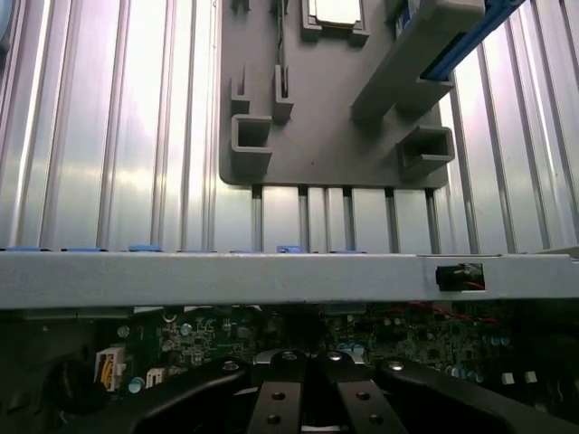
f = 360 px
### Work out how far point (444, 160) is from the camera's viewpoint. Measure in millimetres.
287 millimetres.

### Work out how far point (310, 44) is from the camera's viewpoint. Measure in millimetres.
336 millimetres.

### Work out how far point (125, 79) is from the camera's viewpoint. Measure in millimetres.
304 millimetres.

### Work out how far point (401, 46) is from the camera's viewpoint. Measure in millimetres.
233 millimetres.

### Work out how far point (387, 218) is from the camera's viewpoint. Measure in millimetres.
320 millimetres.

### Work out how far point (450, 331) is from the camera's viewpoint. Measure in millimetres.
282 millimetres.

